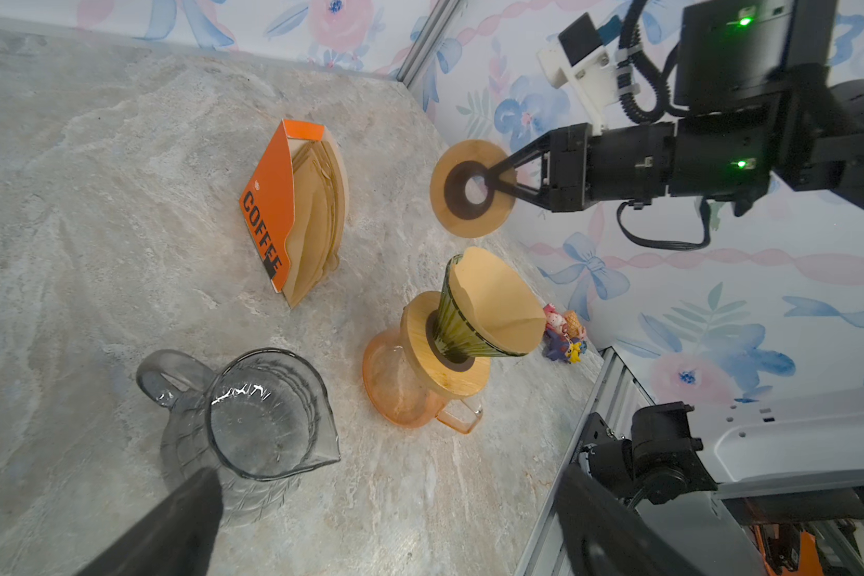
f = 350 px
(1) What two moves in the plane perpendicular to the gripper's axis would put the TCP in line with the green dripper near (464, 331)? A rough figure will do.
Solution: right: 6 centimeters, down: 7 centimeters
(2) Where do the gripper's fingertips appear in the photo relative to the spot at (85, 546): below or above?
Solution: above
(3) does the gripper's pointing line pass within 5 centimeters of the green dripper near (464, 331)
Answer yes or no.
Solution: no
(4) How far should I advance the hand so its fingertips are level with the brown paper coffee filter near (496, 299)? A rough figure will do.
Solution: 22 centimeters
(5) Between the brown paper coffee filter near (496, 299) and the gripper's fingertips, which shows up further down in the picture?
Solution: the gripper's fingertips
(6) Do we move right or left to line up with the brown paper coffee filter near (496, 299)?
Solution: right
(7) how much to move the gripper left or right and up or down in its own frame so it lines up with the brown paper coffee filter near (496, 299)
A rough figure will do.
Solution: right: 10 centimeters, down: 7 centimeters
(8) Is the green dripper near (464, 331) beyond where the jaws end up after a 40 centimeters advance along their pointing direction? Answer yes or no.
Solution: no
